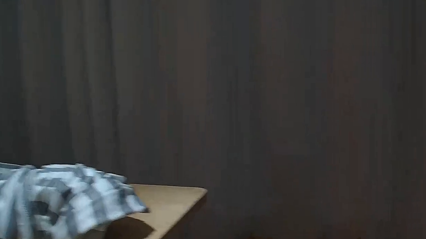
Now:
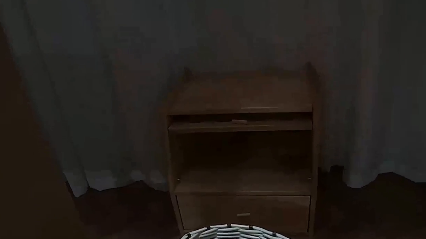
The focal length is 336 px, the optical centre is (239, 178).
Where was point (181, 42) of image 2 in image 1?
[249, 213]
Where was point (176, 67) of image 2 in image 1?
[243, 234]
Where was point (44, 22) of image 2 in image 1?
[134, 181]
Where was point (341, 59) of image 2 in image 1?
out of view
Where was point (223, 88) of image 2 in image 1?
out of view
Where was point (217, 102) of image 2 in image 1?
out of view
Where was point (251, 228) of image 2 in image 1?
out of view
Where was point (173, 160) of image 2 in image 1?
out of view
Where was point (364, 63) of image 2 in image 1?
out of view
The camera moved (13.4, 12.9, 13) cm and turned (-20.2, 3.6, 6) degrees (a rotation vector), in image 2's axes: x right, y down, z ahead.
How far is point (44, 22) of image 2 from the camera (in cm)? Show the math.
Same point in image 1: (134, 181)
Lens distortion: too large to triangulate
Estimated depth ≈ 93.7 cm
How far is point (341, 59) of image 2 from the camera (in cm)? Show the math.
Same point in image 1: out of view, so can't triangulate
Estimated depth ≈ 97.4 cm
